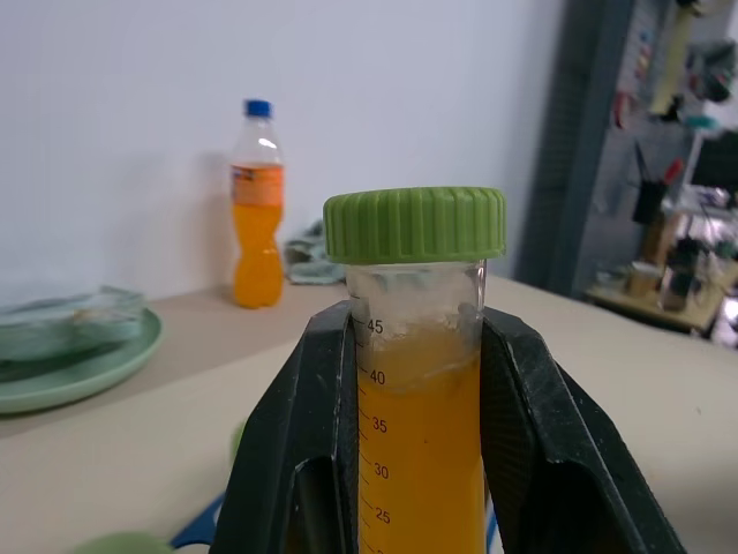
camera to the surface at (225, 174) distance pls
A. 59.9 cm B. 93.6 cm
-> A. 59.9 cm
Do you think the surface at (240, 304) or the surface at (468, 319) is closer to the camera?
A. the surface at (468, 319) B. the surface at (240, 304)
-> A. the surface at (468, 319)
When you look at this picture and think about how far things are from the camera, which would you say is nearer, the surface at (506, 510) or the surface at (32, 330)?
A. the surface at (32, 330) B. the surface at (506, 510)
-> B. the surface at (506, 510)
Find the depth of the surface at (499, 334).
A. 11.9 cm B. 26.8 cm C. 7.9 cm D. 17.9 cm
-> C. 7.9 cm
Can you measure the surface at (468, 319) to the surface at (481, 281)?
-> 0.8 cm.
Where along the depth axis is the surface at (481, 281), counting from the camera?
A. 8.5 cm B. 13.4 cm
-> A. 8.5 cm
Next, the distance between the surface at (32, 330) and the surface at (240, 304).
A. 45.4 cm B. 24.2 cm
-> B. 24.2 cm
